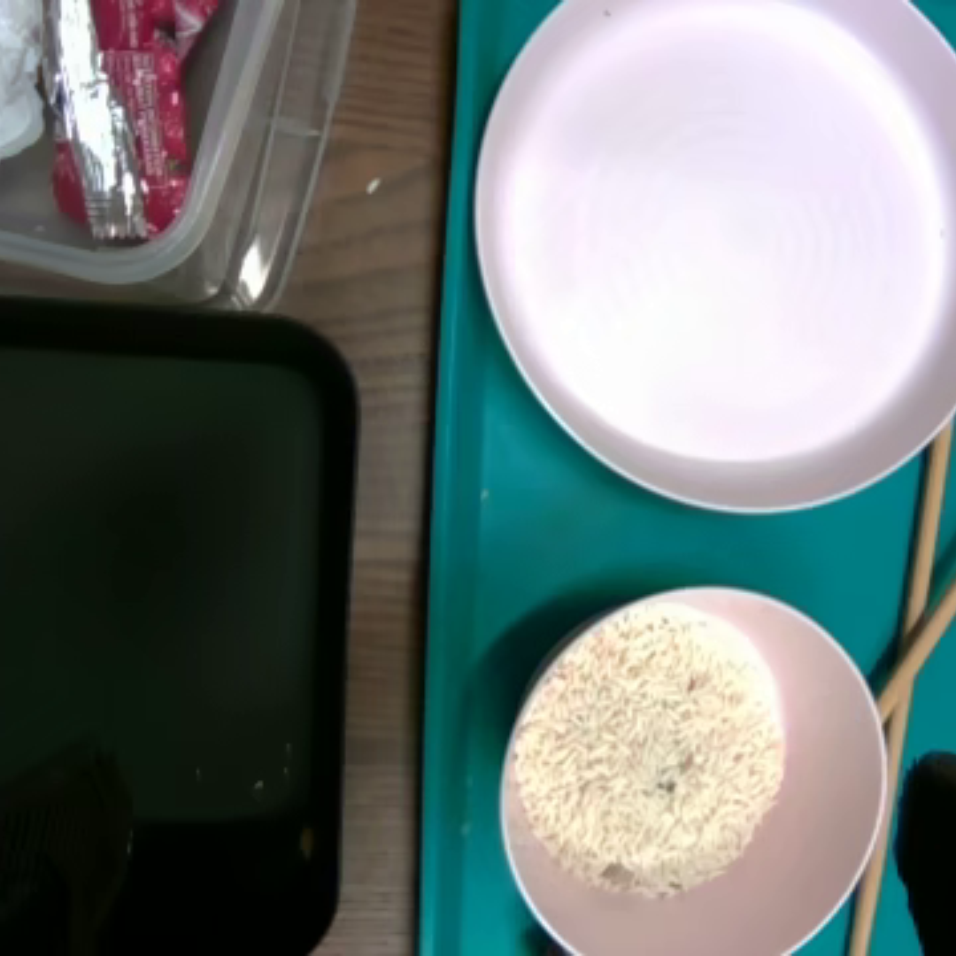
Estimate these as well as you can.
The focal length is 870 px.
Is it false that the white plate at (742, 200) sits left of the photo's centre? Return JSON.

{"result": "yes"}

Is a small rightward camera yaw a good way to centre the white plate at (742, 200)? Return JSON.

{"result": "yes"}

